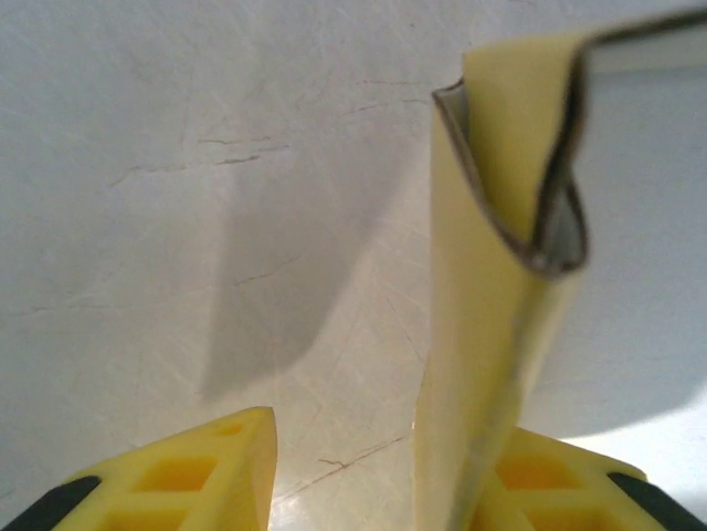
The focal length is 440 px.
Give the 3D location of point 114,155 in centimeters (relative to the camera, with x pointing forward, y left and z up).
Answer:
(8.8, 4.7, 2.3)

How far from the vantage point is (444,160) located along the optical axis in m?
0.132

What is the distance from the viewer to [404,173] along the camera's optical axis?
0.120 m

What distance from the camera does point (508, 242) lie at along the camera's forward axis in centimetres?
13.7

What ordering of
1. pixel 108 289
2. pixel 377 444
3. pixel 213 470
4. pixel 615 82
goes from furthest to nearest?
pixel 615 82, pixel 377 444, pixel 108 289, pixel 213 470

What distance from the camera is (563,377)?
0.151 meters

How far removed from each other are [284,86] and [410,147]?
0.124ft

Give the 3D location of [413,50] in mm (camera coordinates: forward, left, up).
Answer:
(121, -19, 61)

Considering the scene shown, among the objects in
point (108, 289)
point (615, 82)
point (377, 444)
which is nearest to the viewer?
point (108, 289)

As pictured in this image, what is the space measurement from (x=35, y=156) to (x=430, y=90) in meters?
0.098

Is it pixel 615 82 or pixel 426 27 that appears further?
pixel 615 82

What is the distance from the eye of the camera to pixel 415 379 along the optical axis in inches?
4.78

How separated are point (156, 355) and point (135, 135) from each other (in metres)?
0.046

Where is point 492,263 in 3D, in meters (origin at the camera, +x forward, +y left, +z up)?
(0.133, -0.044, 0.001)

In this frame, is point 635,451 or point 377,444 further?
point 635,451

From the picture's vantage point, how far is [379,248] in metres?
0.116

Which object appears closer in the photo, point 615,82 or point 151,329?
point 151,329

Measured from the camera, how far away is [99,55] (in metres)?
0.086

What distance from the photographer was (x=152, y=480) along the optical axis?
0.211 feet

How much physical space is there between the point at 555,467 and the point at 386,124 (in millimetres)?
88

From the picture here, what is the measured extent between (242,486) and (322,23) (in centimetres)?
10.4

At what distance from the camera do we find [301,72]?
0.347 feet

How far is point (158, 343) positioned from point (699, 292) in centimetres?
19.9
